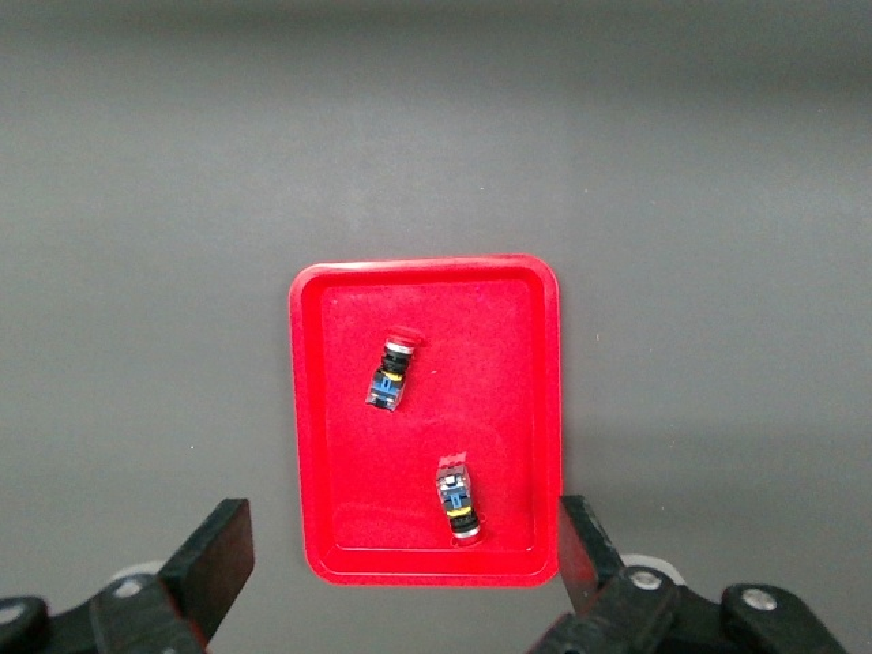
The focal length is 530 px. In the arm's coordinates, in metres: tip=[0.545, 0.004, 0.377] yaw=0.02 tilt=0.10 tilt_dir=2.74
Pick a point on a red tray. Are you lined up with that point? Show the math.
Red tray: pixel (342, 451)
Where the gripper would land: (466, 376)
Error right in the picture ≈ -0.134 m
Error up in the picture ≈ -0.080 m
Picture right, in the arm's axes = (cos(yaw), sin(yaw)) = (cos(0.02), sin(0.02)) = (1.000, 0.020)
Picture up, in the arm's axes = (-sin(yaw), cos(yaw)) = (-0.020, 1.000)
Move = error right × picture right + error up × picture up = -0.134 × (1.000, 0.020) + (-0.080) × (-0.020, 1.000) = (-0.132, -0.083) m
Goal = tip + move = (0.545, 0.004) + (-0.132, -0.083) = (0.413, -0.079) m
Distance to move = √((-0.132)² + (-0.083)²) = 0.156 m
Lined up (within 0.02 m)? 0.156 ≥ 0.02, so no
